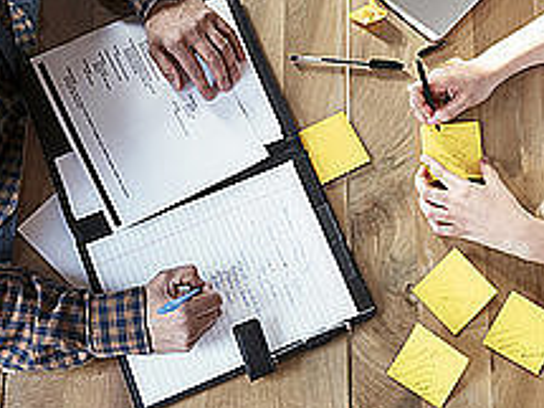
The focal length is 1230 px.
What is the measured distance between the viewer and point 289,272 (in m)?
1.59

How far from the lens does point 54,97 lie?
168 centimetres

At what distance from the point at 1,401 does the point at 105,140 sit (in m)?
0.36

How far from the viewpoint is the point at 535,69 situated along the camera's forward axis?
5.50ft

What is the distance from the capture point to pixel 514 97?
1.67m

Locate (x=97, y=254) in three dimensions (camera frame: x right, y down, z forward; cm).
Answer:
(-22, 6, 161)

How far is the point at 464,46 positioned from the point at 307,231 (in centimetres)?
35

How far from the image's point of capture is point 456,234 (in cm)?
158

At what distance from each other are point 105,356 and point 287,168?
1.09 feet

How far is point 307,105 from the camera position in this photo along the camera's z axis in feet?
5.50

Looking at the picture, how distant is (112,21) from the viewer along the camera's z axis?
5.71ft

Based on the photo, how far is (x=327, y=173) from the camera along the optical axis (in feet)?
5.37

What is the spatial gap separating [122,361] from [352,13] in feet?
1.87

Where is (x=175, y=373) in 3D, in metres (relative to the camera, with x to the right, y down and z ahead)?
(-0.12, 0.21, 1.55)

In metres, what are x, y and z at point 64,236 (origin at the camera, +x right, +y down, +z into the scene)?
(-0.27, 0.04, 1.63)

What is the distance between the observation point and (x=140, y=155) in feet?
5.42

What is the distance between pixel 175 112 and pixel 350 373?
427mm

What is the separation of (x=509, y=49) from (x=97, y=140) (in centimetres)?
57
